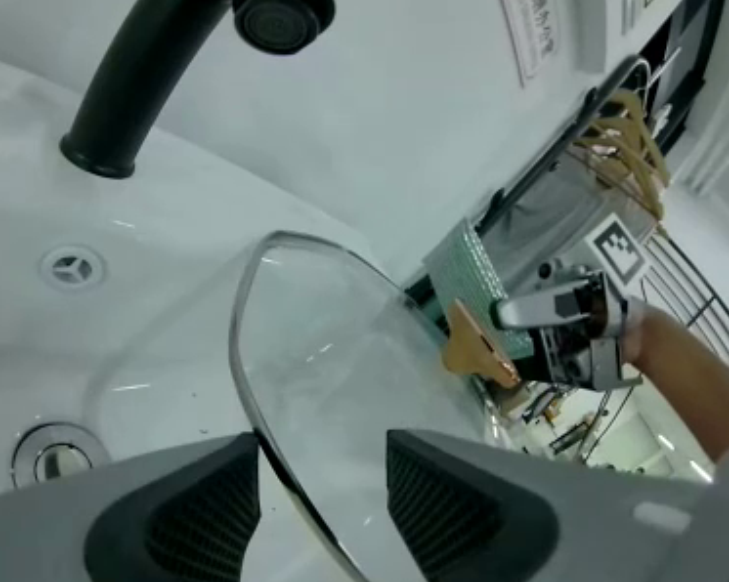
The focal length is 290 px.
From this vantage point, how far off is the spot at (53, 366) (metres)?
approximately 0.123 metres

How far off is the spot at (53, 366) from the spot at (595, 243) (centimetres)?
approximately 44.5 centimetres

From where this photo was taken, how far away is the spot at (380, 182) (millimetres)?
approximately 400 millimetres

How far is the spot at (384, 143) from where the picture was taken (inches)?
approximately 13.9 inches

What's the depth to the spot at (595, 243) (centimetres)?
approximately 25.2 centimetres

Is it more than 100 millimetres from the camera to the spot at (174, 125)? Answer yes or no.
yes

